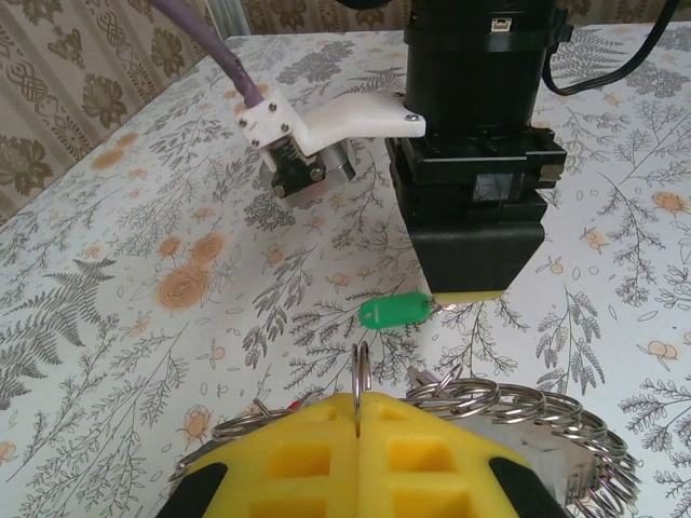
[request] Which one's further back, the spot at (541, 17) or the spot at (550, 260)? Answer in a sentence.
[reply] When the spot at (541, 17) and the spot at (550, 260) are compared by camera distance, the farther is the spot at (550, 260).
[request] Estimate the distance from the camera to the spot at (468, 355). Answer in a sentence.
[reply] The spot at (468, 355) lies at roughly 10.1 inches from the camera.
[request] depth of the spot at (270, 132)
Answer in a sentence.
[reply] From the lens, the spot at (270, 132) is about 6.8 inches away.
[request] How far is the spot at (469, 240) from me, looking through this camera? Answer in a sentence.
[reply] Looking through the camera, the spot at (469, 240) is about 7.1 inches away.
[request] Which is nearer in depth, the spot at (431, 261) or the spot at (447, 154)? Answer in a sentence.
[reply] Of the spot at (431, 261) and the spot at (447, 154), the lower depth value goes to the spot at (447, 154).
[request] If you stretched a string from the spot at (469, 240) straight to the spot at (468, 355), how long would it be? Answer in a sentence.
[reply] The straight-line distance between the spot at (469, 240) and the spot at (468, 355) is 4.0 inches.
